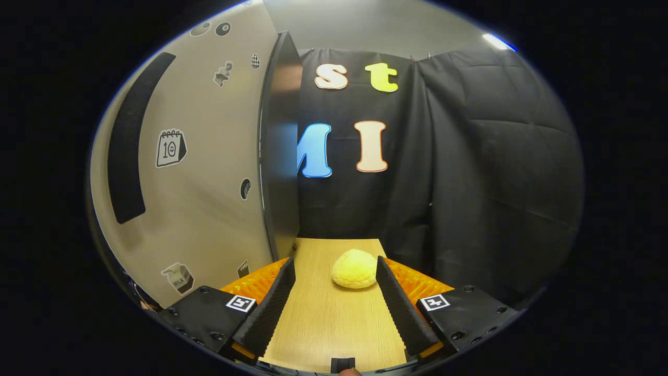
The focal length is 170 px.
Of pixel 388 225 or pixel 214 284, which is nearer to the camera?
pixel 214 284

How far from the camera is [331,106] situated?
749 mm

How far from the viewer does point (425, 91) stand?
66.7cm

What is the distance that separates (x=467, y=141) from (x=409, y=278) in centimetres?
76.5

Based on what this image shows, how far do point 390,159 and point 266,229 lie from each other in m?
0.687

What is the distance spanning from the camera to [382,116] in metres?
0.759

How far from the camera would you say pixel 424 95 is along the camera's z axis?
67.3 centimetres

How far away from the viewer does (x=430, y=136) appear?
70.0 centimetres

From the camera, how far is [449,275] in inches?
23.41

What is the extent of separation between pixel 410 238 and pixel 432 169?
1.456 ft

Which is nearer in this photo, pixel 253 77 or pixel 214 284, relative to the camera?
pixel 214 284

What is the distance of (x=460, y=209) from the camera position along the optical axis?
59.7 centimetres

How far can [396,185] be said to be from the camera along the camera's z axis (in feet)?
2.701

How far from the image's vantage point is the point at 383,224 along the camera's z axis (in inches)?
34.06

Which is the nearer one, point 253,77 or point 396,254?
point 253,77

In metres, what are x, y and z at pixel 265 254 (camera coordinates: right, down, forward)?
(-0.166, 0.169, 0.346)

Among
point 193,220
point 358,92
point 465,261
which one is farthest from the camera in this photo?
point 358,92

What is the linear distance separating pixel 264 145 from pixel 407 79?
943mm

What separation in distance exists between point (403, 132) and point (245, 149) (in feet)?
2.544

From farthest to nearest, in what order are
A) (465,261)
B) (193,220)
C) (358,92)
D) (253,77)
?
(358,92), (465,261), (253,77), (193,220)

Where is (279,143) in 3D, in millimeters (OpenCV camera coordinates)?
(-145, -142, 400)

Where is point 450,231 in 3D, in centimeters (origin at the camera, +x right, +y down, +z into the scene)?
(54.7, 21.3, 63.5)

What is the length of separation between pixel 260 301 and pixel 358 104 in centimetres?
91.6
